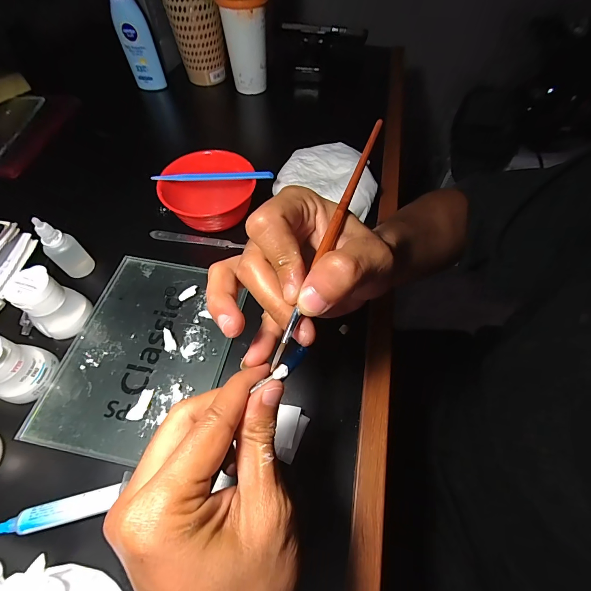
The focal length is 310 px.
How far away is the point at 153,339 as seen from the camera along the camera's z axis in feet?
1.025

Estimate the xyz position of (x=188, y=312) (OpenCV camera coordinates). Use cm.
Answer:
(-11.1, 1.9, 32.6)

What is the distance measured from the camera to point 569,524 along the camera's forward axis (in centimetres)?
22.0

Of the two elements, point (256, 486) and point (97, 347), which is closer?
point (256, 486)

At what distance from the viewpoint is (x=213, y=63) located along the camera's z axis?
0.560m

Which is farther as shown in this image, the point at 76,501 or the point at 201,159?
the point at 201,159

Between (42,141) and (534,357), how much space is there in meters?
0.730

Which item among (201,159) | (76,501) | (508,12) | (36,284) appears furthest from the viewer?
(508,12)

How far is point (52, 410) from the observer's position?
27.6 cm

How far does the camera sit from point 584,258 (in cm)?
24.3

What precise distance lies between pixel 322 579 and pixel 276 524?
135 millimetres

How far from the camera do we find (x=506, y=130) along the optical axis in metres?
0.853

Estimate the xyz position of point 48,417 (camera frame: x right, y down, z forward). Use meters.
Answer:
(-0.216, 0.108, 0.273)

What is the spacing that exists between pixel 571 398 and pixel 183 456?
27.0 centimetres

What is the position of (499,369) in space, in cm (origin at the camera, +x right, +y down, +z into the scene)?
(22.2, 8.1, 33.9)

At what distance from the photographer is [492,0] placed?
718 mm

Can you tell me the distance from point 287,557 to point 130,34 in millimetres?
692

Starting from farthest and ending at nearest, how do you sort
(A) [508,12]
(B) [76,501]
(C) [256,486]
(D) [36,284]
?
(A) [508,12] → (D) [36,284] → (B) [76,501] → (C) [256,486]

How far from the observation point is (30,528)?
0.726 feet

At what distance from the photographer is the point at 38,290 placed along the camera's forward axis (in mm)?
281

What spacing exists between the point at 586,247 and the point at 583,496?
179 mm

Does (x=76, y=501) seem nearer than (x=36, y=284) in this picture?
Yes

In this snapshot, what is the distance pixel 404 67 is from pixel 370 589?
968 millimetres
